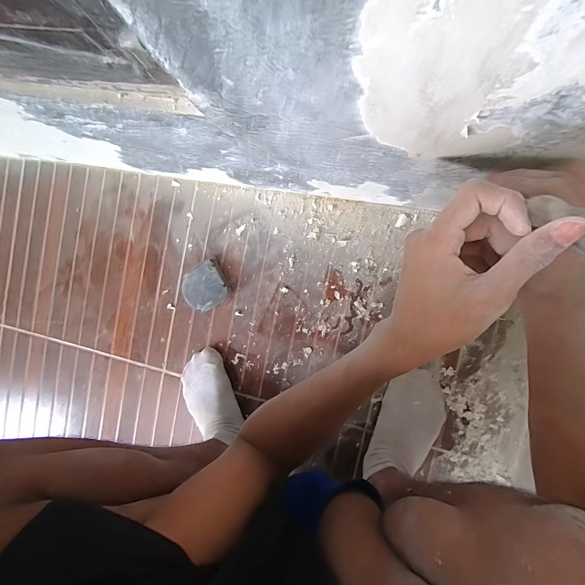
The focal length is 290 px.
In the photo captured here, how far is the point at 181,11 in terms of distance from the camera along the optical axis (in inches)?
6.29

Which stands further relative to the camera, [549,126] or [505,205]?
[549,126]

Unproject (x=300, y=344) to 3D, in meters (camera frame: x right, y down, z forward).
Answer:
(0.016, 0.095, 0.520)

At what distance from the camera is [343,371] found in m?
0.253

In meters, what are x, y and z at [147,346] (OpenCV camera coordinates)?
(-0.296, 0.110, 0.586)

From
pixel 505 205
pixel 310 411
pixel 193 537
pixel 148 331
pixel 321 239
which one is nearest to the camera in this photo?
pixel 505 205

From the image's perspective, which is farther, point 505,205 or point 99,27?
point 99,27

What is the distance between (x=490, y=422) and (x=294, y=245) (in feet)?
1.456

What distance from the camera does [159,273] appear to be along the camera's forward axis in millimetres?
575

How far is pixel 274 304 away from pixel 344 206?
0.214 m

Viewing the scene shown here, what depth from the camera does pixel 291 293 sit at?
0.519 meters

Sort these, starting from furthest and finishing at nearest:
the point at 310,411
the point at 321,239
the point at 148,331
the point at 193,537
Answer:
the point at 148,331 > the point at 321,239 > the point at 310,411 > the point at 193,537

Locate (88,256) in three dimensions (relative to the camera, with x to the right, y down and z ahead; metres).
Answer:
(-0.432, -0.077, 0.607)

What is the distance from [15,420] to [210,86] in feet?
2.889

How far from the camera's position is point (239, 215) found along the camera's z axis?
0.533m

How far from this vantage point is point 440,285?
18.5 centimetres

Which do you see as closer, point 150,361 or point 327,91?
point 327,91

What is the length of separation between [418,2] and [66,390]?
2.687 feet

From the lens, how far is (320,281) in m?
0.509

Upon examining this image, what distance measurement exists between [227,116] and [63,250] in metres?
0.570

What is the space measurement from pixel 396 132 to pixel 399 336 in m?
0.177

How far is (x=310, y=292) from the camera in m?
0.513

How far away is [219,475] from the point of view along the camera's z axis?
263mm
